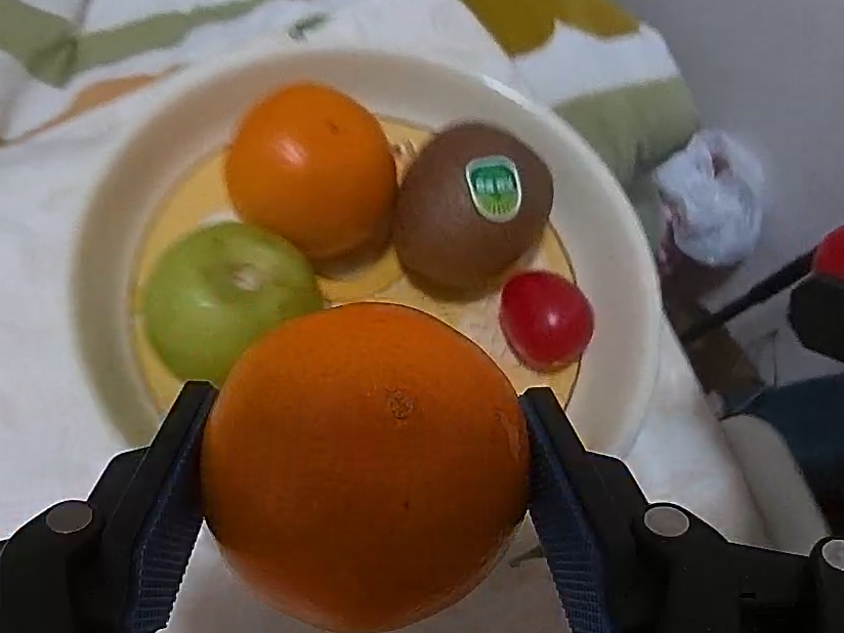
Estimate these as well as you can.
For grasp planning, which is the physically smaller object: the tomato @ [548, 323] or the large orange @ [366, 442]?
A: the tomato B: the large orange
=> A
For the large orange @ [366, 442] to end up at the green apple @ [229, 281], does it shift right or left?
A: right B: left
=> B
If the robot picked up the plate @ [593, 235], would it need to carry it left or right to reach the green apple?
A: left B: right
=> A
